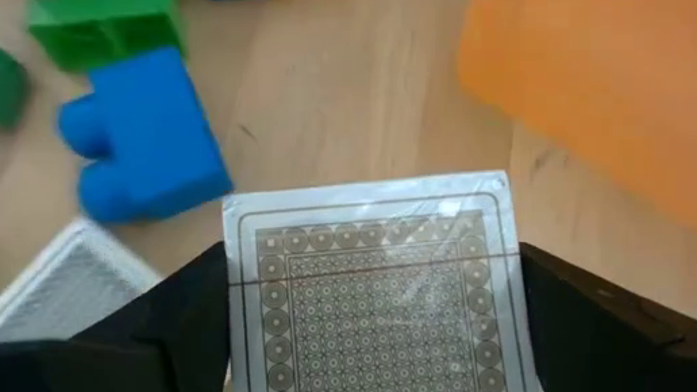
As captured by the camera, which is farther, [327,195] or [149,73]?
[149,73]

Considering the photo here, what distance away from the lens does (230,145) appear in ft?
0.67

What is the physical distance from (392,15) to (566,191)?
0.415 ft

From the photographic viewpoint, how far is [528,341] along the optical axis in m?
0.09

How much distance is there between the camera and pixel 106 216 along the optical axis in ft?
0.58

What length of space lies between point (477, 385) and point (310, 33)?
0.19m

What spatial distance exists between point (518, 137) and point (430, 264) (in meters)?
0.15

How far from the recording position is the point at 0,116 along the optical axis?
190 millimetres

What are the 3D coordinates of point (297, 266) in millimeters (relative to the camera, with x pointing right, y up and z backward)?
(-10, -14, -88)

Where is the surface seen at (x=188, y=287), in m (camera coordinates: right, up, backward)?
(-0.029, -0.017, -0.079)

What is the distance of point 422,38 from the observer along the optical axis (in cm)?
23.1

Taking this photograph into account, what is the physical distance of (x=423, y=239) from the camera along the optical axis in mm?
91

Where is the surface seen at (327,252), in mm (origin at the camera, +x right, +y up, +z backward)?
(-4, -11, -89)

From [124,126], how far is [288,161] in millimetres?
71

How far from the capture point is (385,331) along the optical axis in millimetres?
87

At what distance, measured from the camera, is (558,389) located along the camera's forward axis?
8.6 cm

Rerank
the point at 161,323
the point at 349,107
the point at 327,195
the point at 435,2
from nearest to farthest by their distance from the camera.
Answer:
the point at 161,323, the point at 327,195, the point at 349,107, the point at 435,2

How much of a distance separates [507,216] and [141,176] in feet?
0.45

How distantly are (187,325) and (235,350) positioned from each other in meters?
0.02

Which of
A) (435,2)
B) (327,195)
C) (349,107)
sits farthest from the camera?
(435,2)

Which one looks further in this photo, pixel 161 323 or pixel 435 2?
pixel 435 2

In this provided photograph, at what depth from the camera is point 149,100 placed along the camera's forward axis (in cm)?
17.4

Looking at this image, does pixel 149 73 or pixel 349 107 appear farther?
pixel 349 107
